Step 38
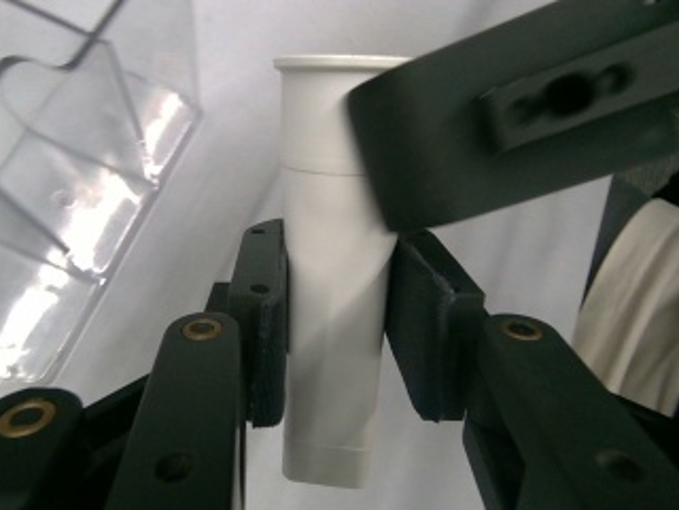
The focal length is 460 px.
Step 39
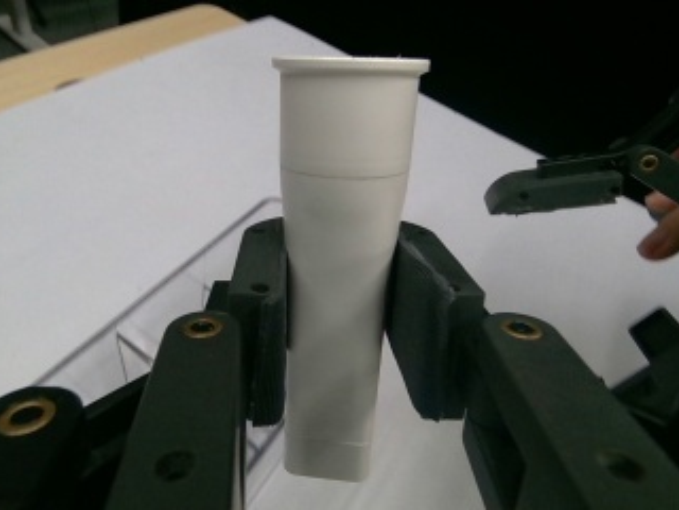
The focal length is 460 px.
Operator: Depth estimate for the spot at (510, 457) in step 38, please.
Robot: Roughly 0.072 m.
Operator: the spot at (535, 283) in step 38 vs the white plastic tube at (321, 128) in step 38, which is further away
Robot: It would be the spot at (535, 283) in step 38.
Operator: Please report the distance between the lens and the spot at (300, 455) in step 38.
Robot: Somewhere near 0.105 m.
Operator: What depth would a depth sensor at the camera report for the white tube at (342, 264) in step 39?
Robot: Its depth is about 0.093 m.
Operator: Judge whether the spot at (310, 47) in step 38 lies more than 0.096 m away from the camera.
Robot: yes
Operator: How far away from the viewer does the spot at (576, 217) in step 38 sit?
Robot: Its depth is about 0.222 m.
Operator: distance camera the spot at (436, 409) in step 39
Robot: Maybe 0.086 m.
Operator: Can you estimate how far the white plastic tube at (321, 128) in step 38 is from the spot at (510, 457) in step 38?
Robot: 0.062 m or so.
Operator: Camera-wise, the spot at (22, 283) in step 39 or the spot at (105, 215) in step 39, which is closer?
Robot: The spot at (22, 283) in step 39.
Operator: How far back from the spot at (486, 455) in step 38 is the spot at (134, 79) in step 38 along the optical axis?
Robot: The spot at (134, 79) in step 38 is farther by 0.057 m.
